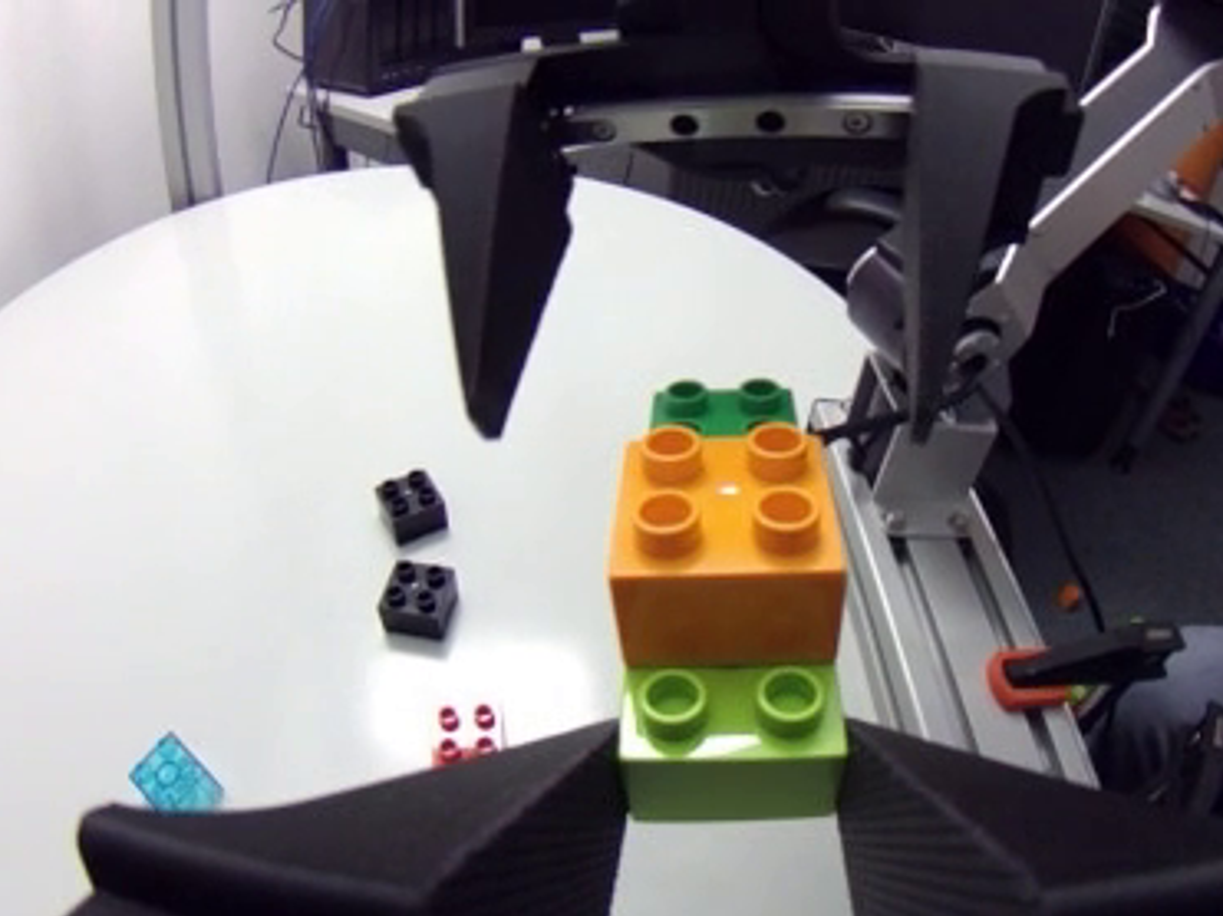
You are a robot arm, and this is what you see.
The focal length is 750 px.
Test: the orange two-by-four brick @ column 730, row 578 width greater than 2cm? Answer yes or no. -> Yes.
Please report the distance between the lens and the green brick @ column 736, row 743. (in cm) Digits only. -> 10.5
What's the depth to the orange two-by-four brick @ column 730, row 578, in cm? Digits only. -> 10.4
